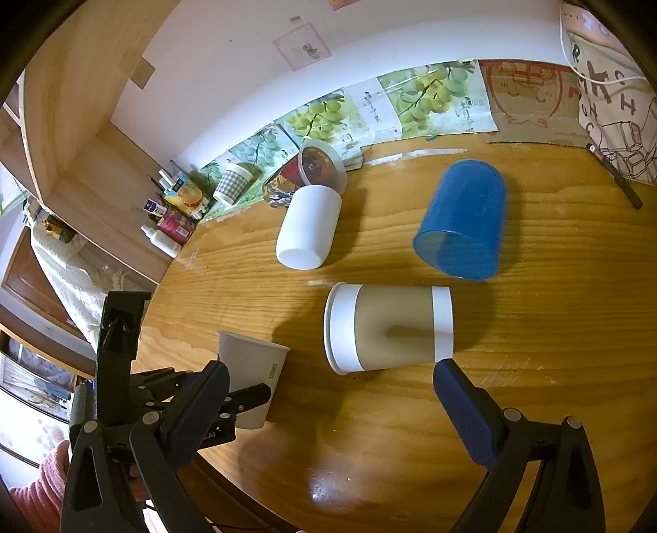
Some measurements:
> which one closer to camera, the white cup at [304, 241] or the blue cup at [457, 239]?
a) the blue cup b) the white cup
a) the blue cup
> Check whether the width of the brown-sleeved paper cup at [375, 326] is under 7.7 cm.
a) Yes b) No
a) Yes
